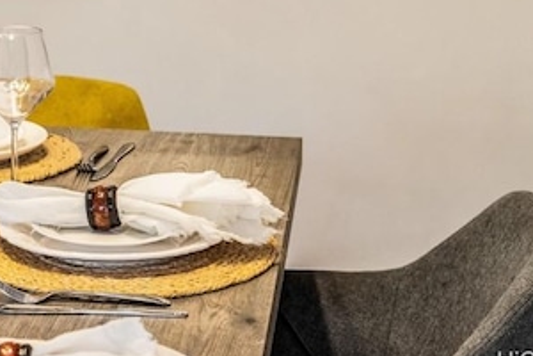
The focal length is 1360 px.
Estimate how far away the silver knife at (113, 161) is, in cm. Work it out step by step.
Edge pixels: (91, 181), (134, 142)
Actual span across the view ≈ 8.1 cm
Span in the image = √((134 - 91)² + (181 - 142)²) = 58 px
Depth = focal length × actual span / span in the image = 1360 × 8.1 / 58 = 189.9 cm
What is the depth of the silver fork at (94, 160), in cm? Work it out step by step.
Edge pixels: (75, 171), (109, 149)
Actual span across the view ≈ 5.7 cm
Span in the image = √((109 - 75)² + (171 - 149)²) = 40 px
Depth = focal length × actual span / span in the image = 1360 × 5.7 / 40 = 193.8 cm
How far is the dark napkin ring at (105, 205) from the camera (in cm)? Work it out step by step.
Edge pixels: (103, 185), (103, 232)
Actual span across the view ≈ 5.1 cm
Span in the image = 232 - 185 = 47 px
Depth = focal length × actual span / span in the image = 1360 × 5.1 / 47 = 147.6 cm
